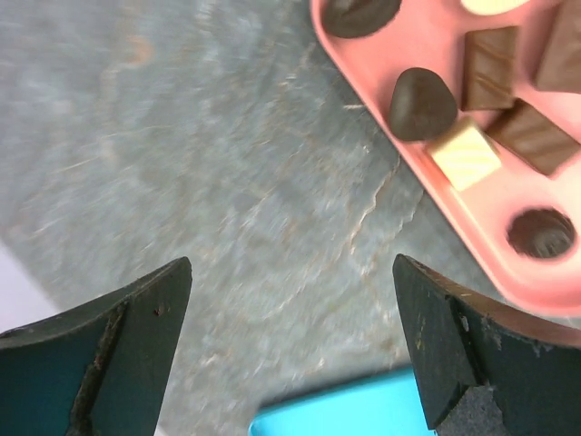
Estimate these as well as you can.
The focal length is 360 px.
Input: gap between jaw tips and the pink tray at 424,35 in cm? Answer in JSON.
Output: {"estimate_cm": 12.6}
Input: sideways offset the chocolate at 422,108 vs gripper
[cm] Answer in JSON. Count right as positive.
Output: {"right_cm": 6.1}
Input: Advance the TCP 8.6cm along its approach direction: would it remain short of the chocolate at 422,108? Answer in JSON.
Output: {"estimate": false}
